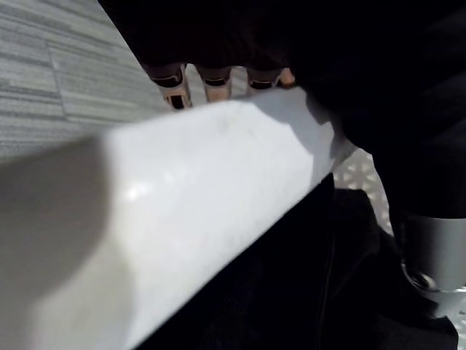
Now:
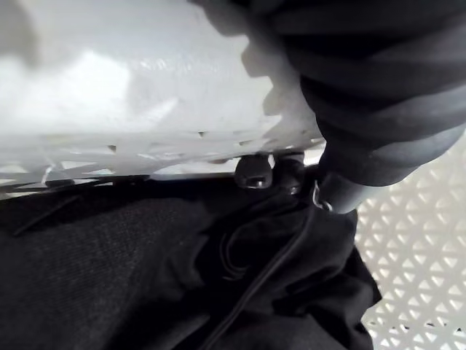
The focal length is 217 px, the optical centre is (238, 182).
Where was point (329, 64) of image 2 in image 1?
on the gripper
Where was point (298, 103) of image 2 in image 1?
moved
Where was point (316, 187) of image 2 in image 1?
on the gripper
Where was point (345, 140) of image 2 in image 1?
on the gripper
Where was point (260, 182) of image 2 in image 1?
moved
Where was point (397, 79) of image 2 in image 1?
on the gripper
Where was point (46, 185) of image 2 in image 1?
out of view
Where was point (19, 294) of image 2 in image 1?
out of view
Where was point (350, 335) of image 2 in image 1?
out of view
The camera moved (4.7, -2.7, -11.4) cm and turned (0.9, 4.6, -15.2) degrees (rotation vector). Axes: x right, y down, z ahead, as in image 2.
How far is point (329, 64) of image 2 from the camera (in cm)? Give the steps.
Match in image 1: it moves with the camera, so can't triangulate
Depth by eye ~ 4.8 cm
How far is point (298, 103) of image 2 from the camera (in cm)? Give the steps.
Match in image 1: it moved, so can't triangulate
Depth by eye ~ 7.2 cm
